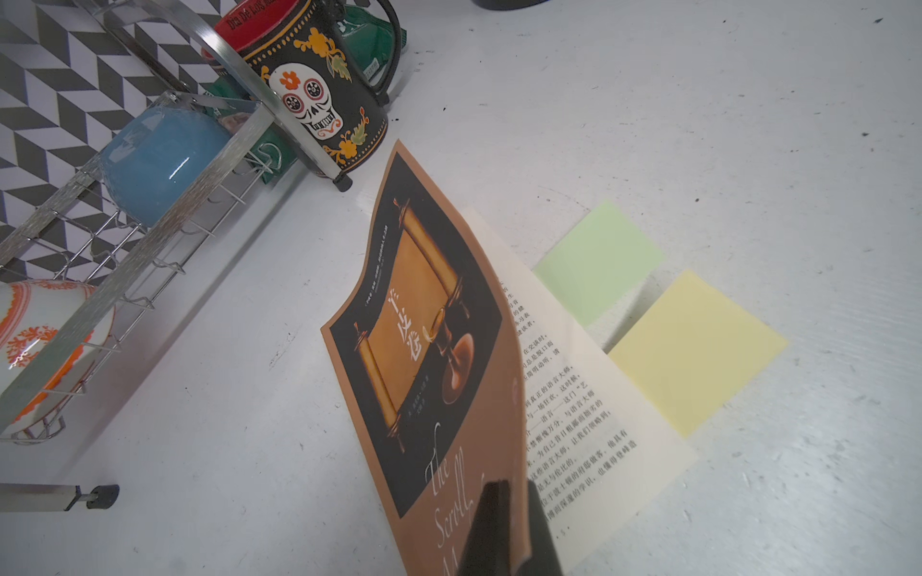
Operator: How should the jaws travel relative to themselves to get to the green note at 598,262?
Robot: right: 7.7 cm, up: 1.6 cm, forward: 12.8 cm
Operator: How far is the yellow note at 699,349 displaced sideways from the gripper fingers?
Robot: right: 11.5 cm
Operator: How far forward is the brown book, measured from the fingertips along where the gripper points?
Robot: about 10.4 cm
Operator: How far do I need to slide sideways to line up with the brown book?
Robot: left: 3.0 cm
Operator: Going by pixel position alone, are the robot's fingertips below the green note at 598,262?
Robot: yes
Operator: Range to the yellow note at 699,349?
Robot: about 16.7 cm
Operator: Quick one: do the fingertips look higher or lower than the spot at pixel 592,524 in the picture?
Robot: higher
